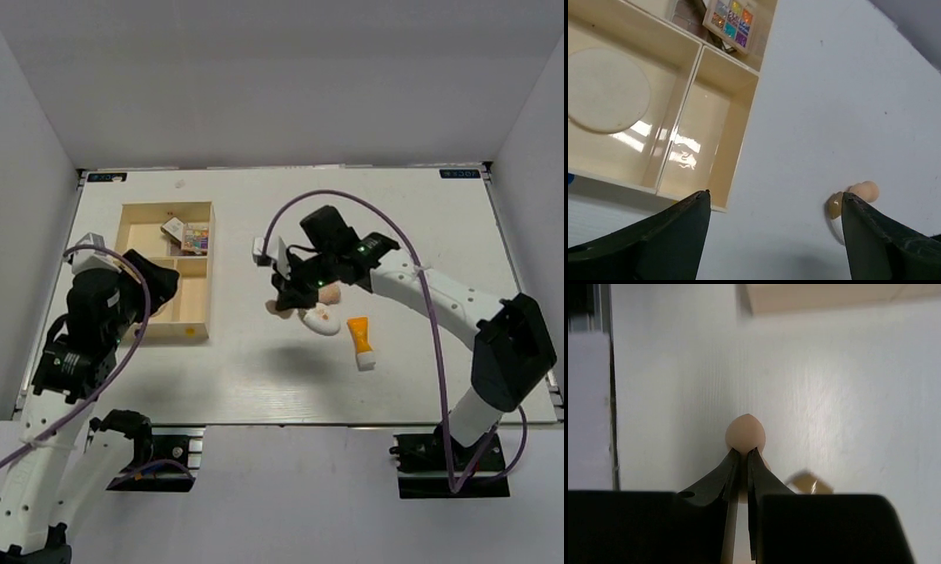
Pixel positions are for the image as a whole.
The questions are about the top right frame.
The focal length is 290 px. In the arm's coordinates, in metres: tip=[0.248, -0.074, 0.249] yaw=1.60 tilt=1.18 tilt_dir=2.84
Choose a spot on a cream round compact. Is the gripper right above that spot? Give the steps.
Cream round compact: pixel (601, 89)
Where the gripper would land: (654, 208)
Offset right in the picture ≈ -0.066 m
Offset up in the picture ≈ 0.121 m
Picture right, in the arm's axes = (cos(yaw), sin(yaw)) = (cos(1.60), sin(1.60)) = (-0.029, 1.000)
Picture up, in the arm's axes = (-sin(yaw), cos(yaw)) = (-1.000, -0.029)
Move = offset right · picture right + offset up · picture up = -0.066 · (-0.029, 1.000) + 0.121 · (-1.000, -0.029) = (-0.119, -0.070) m
Target = tip + move = (0.248, -0.074) + (-0.119, -0.070) = (0.129, -0.144) m
Distance to move = √((-0.119)² + (-0.070)²) = 0.138 m
Lined up (within 0.02 m)? 0.138 ≥ 0.02, so no
